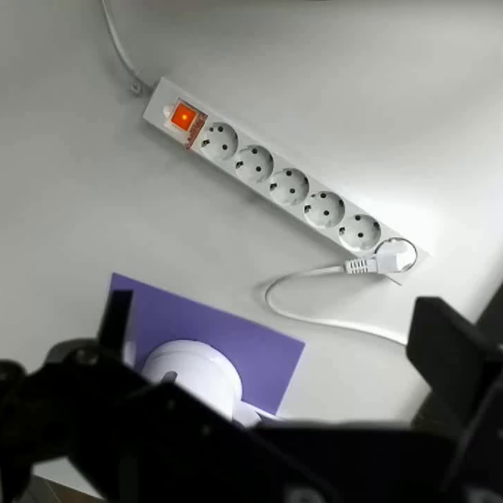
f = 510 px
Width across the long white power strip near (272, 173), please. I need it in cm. 4.4 cm.
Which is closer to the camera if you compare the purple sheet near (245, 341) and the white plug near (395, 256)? The white plug.
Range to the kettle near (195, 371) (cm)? 62.2 cm.
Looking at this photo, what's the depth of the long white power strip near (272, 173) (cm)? 52.0 cm.
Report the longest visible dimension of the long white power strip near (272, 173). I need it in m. 0.278 m.
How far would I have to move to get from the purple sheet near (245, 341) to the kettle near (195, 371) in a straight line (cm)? 7.7 cm.
